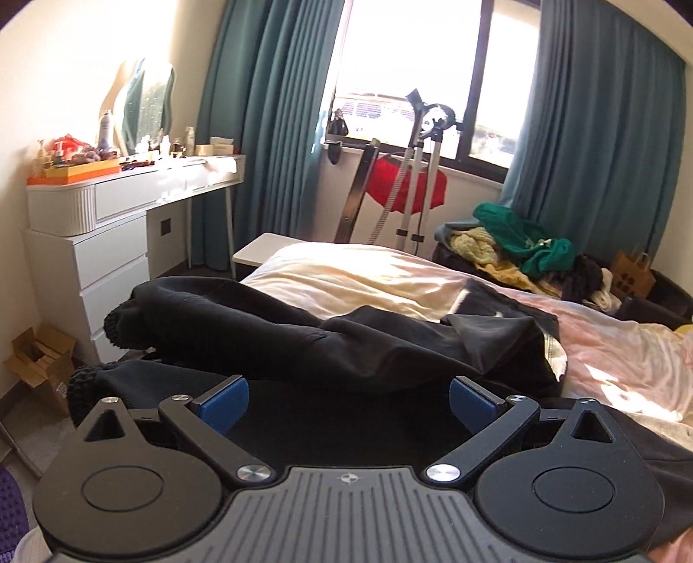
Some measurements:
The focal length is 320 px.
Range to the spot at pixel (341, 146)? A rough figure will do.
1.7 m.
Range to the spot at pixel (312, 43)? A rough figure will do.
1.4 m.
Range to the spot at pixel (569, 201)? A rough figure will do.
1.5 m.
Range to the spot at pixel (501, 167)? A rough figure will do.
1.7 m.
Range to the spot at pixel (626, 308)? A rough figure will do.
1.1 m.
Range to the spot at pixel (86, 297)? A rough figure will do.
0.8 m.
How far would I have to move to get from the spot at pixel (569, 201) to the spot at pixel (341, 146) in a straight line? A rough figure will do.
1.4 m.
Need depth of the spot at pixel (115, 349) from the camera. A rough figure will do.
1.0 m.
